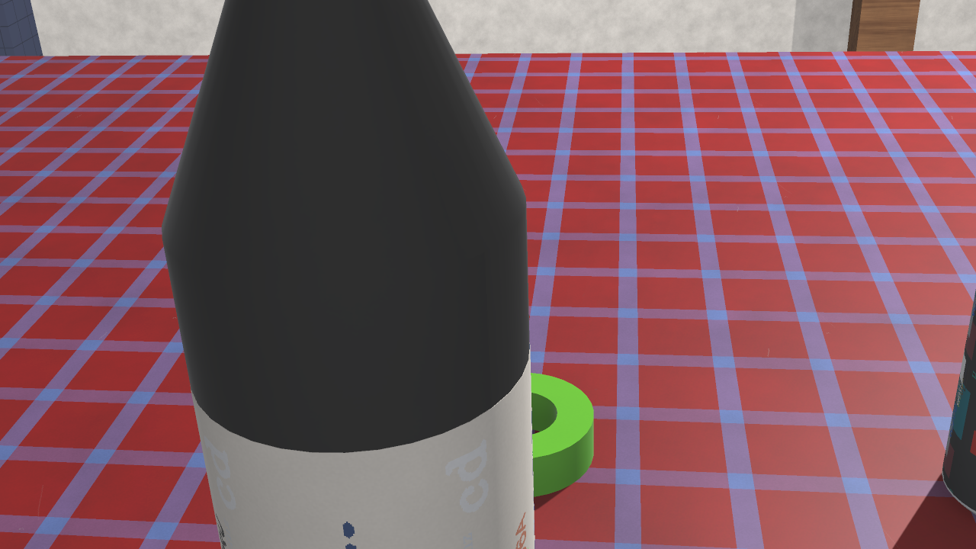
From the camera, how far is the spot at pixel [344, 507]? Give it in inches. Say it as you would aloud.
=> Nine inches.
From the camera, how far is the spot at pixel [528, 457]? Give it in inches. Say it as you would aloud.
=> Ten inches.
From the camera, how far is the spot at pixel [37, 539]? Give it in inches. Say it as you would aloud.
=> Seventeen inches.
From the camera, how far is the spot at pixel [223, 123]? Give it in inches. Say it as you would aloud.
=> Eight inches.
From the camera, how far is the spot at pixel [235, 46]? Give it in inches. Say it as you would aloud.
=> Eight inches.
